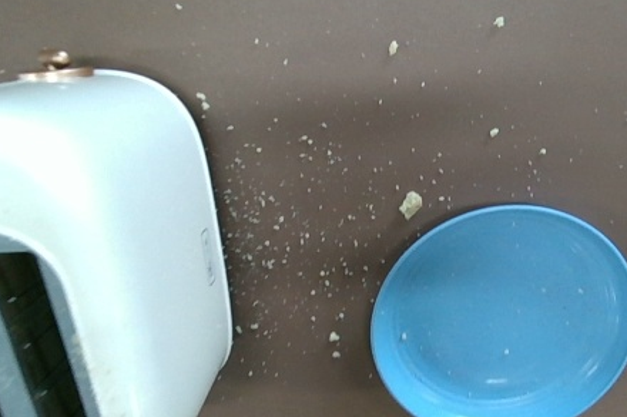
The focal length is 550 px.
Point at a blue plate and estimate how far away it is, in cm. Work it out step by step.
Pixel: (505, 329)
Edge pixels: (413, 414), (597, 231)
Size in the image = sqrt((597 - 413)^2 + (414 - 231)^2) = 260 px
Physical size: about 19.6 cm
Distance from the camera = focal length * physical size / size in the image = 550 * 19.6 / 260 = 41.5 cm
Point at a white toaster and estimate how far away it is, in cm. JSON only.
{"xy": [77, 303], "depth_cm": 24.1}
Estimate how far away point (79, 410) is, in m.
0.304
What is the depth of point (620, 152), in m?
0.382
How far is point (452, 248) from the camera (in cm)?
39.6
